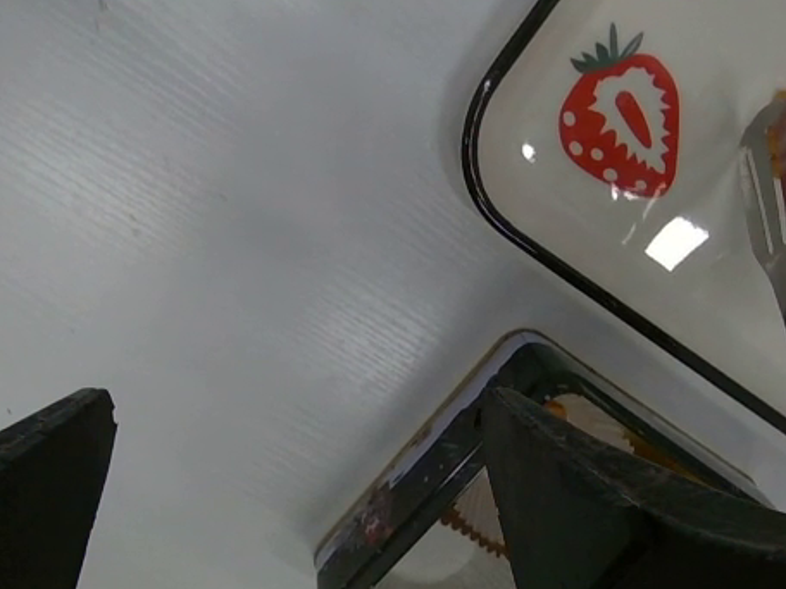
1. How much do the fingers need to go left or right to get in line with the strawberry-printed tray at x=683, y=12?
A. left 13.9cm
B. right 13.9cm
B
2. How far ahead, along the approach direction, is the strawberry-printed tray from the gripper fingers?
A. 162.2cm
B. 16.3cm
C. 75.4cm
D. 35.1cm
B
